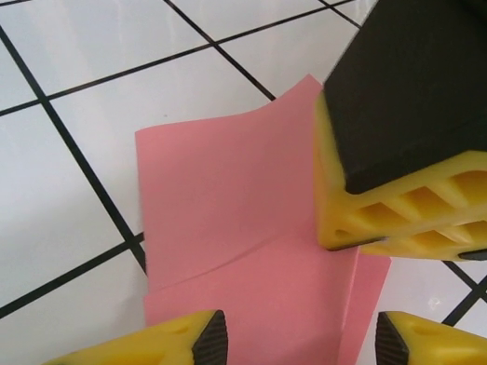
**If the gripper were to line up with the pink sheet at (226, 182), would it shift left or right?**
left

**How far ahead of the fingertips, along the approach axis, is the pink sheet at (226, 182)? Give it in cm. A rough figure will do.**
8 cm

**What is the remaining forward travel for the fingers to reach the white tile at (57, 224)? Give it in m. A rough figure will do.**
0.06 m

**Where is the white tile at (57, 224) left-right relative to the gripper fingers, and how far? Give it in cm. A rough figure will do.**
10 cm to the left

